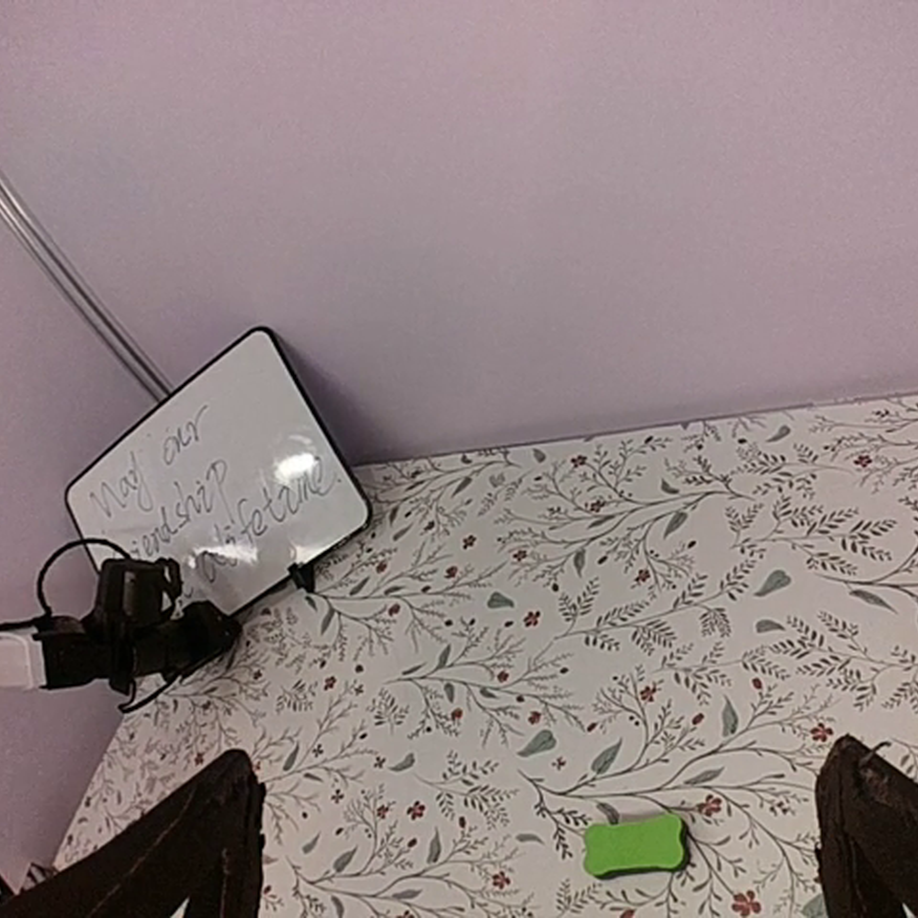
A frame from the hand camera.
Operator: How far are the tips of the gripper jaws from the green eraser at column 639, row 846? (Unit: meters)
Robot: Approx. 0.35 m
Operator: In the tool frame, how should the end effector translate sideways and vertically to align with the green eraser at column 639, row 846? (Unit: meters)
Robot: Right 0.07 m / down 0.30 m
